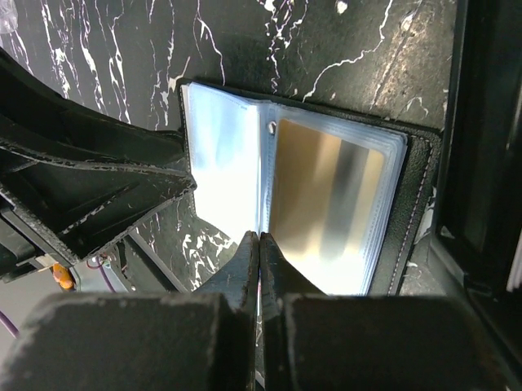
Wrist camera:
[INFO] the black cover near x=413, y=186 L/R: Right.
